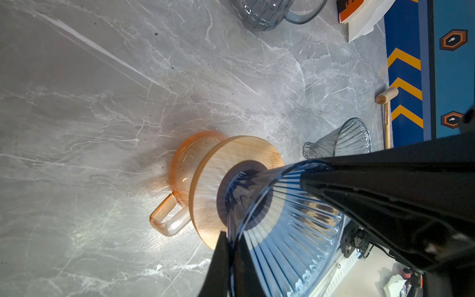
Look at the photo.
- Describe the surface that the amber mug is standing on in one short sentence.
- It stands on a grey surface with pale, marble-like veins.
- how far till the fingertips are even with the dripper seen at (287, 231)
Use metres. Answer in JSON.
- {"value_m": 0.033}
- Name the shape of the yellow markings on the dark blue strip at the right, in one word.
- Chevrons
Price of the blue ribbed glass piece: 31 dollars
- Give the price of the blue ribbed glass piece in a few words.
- 31 dollars
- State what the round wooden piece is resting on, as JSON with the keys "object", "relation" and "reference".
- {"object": "round wooden piece", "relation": "on", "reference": "amber glass mug"}
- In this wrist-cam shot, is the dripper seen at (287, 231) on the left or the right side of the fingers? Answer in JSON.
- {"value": "right"}
